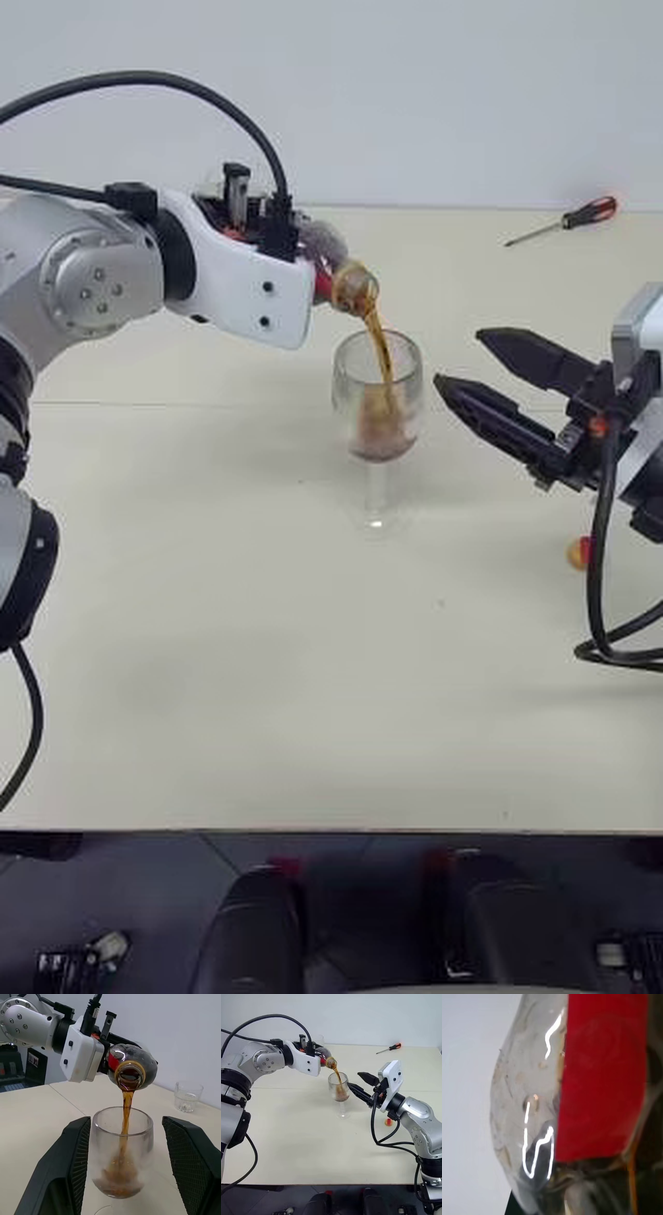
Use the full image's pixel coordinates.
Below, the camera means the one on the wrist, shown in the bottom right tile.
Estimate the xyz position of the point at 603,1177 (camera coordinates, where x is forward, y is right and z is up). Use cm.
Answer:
(6.6, 1.9, -2.7)

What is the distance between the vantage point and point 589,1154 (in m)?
0.13

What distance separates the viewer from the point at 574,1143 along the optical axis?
13.7 centimetres

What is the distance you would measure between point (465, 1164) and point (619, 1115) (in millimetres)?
290

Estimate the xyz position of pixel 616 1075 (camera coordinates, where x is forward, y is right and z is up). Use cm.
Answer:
(15.3, 5.5, 2.5)

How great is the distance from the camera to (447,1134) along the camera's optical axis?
331 millimetres

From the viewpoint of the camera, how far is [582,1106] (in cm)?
15.2

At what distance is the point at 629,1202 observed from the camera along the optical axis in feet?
0.20

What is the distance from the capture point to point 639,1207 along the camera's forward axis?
6.9cm

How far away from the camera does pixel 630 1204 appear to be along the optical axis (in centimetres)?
6.4

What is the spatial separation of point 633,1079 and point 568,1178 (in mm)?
118

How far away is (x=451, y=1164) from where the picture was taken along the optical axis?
0.33 m

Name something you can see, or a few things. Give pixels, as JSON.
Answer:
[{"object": "red label", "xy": [603, 1086]}]

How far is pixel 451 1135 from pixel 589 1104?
281mm
